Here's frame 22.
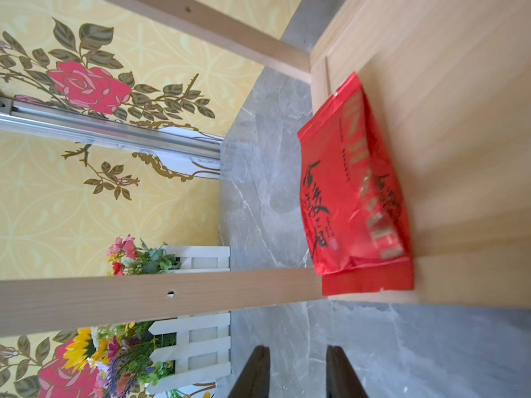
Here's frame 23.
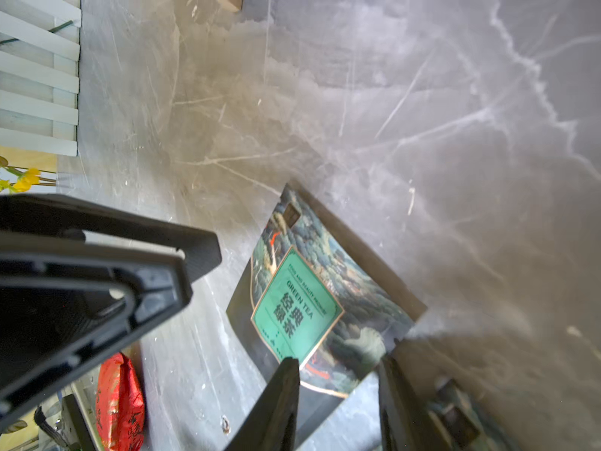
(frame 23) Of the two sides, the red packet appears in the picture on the left.
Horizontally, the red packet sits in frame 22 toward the right.
